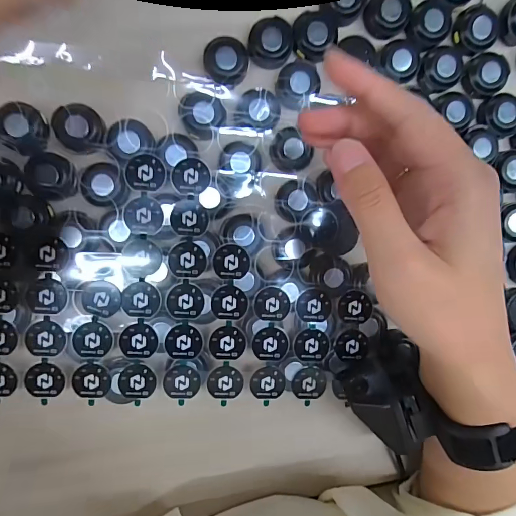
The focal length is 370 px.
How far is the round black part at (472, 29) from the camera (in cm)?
25.6
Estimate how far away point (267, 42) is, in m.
0.239
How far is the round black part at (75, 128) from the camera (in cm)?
23.0
